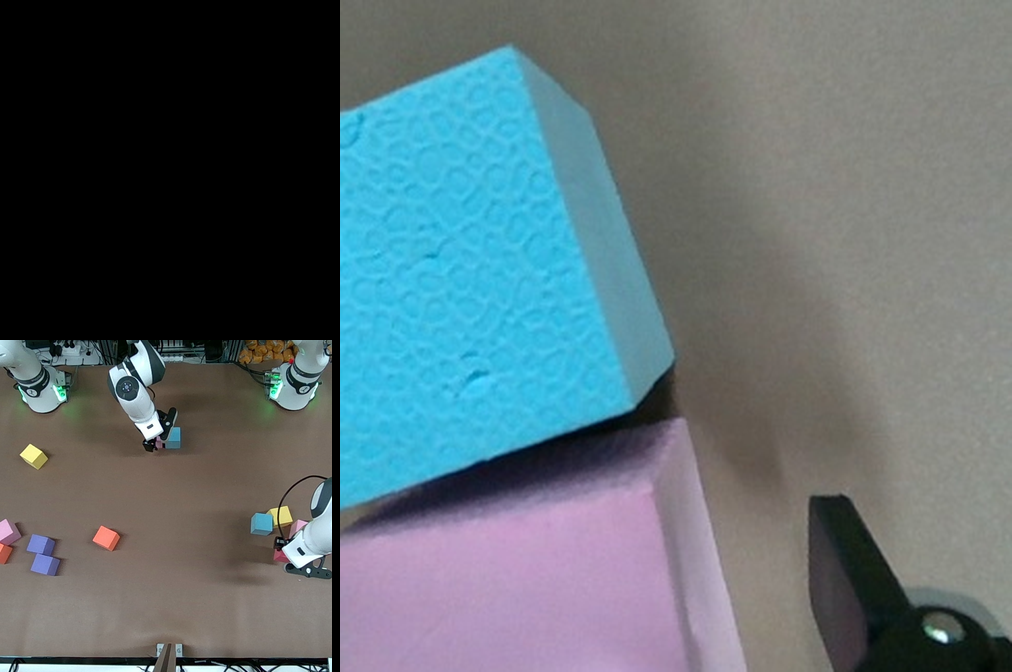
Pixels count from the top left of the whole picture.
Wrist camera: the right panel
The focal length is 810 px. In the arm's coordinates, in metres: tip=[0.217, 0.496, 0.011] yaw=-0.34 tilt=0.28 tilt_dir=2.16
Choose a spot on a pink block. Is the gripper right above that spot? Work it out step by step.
Pink block: at (514, 610)
Spot straight below the gripper: (574, 510)
Offset right in the picture ≈ 0.003 m
Offset up in the picture ≈ -0.002 m
Picture right, in the arm's axes = (cos(yaw), sin(yaw)) = (cos(-0.34), sin(-0.34)) = (0.943, -0.333)
Picture up, in the arm's axes = (-sin(yaw), cos(yaw)) = (0.333, 0.943)
Move = offset right × picture right + offset up × picture up = 0.003 × (0.943, -0.333) + (-0.002) × (0.333, 0.943) = (0.002, -0.003) m
New position = tip + move = (0.217, 0.496) + (0.002, -0.003) = (0.219, 0.493) m
Length of the move = √(0.002² + (-0.003)²) = 0.004 m
Lined up (within 0.02 m)? 0.004 < 0.02, so yes
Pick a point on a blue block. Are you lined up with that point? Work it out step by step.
Blue block: at (426, 310)
Spot straight below the gripper: (574, 510)
Offset right in the picture ≈ -0.010 m
Offset up in the picture ≈ 0.044 m
Picture right, in the arm's axes = (cos(yaw), sin(yaw)) = (cos(-0.34), sin(-0.34)) = (0.943, -0.333)
Picture up, in the arm's axes = (-sin(yaw), cos(yaw)) = (0.333, 0.943)
Move = offset right × picture right + offset up × picture up = -0.010 × (0.943, -0.333) + 0.044 × (0.333, 0.943) = (0.005, 0.045) m
New position = tip + move = (0.217, 0.496) + (0.005, 0.045) = (0.222, 0.541) m
Length of the move = √(0.005² + 0.045²) = 0.045 m
Lined up (within 0.02 m)? 0.045 ≥ 0.02, so no
